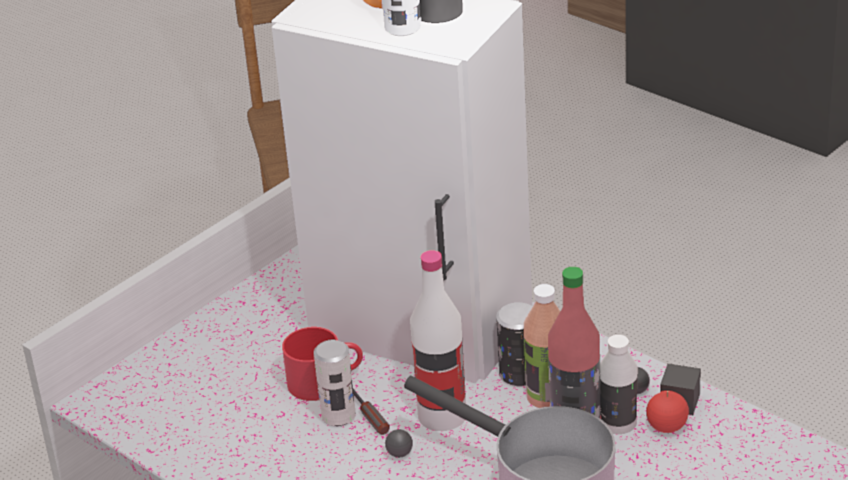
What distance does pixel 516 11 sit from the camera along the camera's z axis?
2766mm

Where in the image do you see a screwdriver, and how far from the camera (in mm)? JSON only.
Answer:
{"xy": [373, 415], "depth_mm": 2893}

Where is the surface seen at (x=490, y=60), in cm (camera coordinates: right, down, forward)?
(9.6, -25.9, 272.1)

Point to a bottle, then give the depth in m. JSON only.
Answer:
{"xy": [618, 387], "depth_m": 2.801}

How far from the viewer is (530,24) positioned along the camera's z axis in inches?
220.42

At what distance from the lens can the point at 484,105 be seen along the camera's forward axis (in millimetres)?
2737

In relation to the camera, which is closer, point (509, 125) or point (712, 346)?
point (509, 125)

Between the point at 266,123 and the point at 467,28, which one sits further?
the point at 266,123

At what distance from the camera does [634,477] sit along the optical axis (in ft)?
9.098

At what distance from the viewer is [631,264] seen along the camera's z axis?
180.31 inches

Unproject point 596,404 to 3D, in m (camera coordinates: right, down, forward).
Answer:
(0.256, 0.244, 2.799)

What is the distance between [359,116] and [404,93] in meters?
0.097

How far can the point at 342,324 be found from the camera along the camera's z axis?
3.040 meters

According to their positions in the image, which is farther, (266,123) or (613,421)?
(266,123)

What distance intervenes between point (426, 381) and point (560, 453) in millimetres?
227

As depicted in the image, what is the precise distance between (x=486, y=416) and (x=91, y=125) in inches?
109.54

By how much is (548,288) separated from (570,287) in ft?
0.458

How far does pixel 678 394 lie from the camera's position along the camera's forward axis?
2841 millimetres

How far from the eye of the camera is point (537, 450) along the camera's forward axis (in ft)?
9.208
